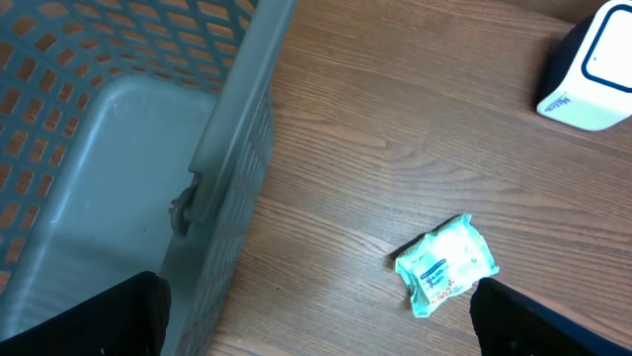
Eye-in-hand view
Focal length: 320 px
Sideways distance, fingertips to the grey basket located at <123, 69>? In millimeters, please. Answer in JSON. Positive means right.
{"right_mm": -236}

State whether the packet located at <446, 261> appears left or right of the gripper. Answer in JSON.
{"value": "right"}

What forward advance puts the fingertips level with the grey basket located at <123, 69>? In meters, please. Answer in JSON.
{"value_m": 0.336}

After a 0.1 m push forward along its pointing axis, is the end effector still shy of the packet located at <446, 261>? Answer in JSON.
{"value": true}

